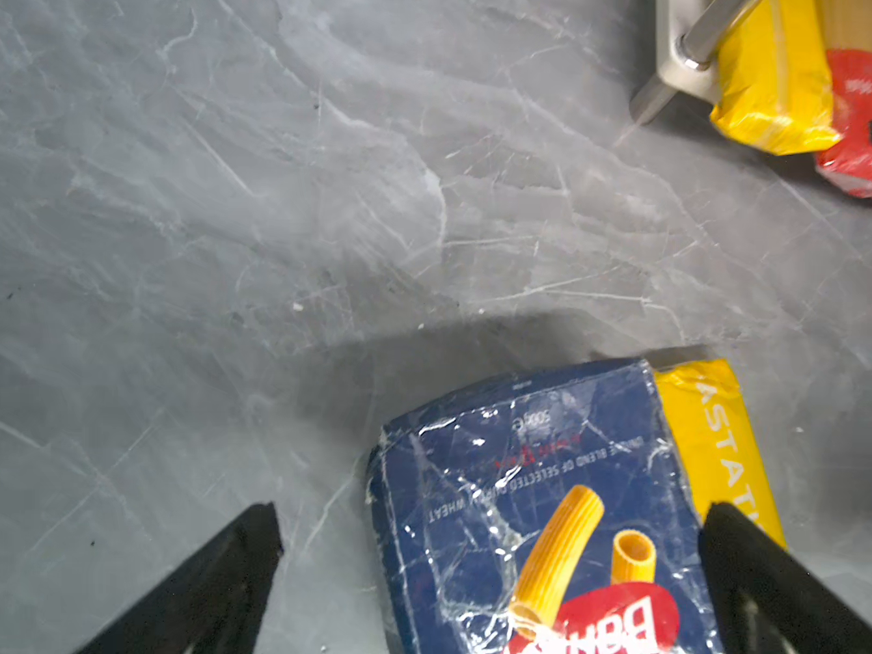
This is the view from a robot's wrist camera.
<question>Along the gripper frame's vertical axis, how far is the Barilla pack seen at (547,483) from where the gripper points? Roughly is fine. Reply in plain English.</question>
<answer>In the tool frame, the vertical correction needed to align with the Barilla pack seen at (547,483) is 8 centimeters down.</answer>
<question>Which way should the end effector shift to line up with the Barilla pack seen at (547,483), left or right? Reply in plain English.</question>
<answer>To center on the Barilla pack seen at (547,483), the arm must translate right.</answer>
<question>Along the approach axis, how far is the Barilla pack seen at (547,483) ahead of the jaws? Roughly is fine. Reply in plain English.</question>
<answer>Only counting the approach direction, the Barilla pack seen at (547,483) is forward of the fingertip plane by 7 centimeters.</answer>
